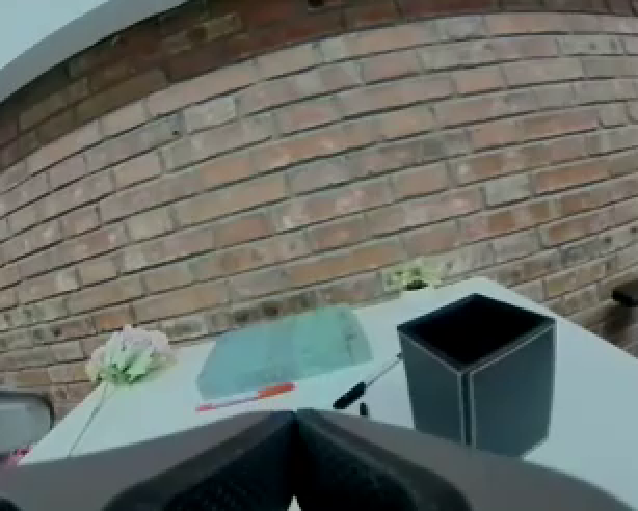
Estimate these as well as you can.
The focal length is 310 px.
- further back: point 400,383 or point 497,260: Point 497,260
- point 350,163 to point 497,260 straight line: 37.0 cm
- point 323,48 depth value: 54.5 cm
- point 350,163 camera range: 58.4 cm
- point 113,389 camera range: 48.2 cm
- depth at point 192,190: 58.5 cm
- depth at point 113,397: 45.7 cm
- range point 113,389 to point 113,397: 3.1 cm
